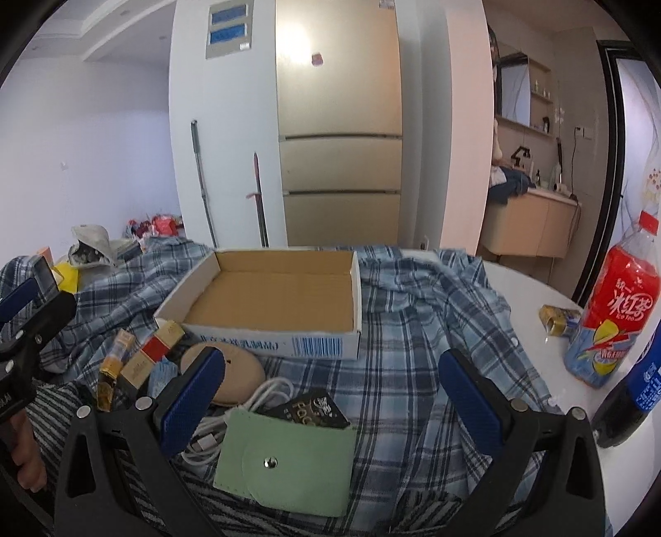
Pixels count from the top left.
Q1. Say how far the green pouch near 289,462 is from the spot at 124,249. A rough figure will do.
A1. approximately 597 millimeters

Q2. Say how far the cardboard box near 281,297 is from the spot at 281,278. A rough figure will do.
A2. approximately 51 millimeters

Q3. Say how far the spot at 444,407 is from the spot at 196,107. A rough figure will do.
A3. approximately 1915 millimeters

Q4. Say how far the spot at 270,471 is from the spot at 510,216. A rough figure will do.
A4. approximately 1470 millimeters

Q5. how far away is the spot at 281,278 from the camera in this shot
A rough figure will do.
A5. approximately 395 millimeters

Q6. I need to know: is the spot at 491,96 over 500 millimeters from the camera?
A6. yes

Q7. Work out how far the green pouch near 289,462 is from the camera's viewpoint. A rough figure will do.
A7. approximately 139 millimeters

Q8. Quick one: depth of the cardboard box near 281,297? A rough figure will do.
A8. approximately 352 millimeters

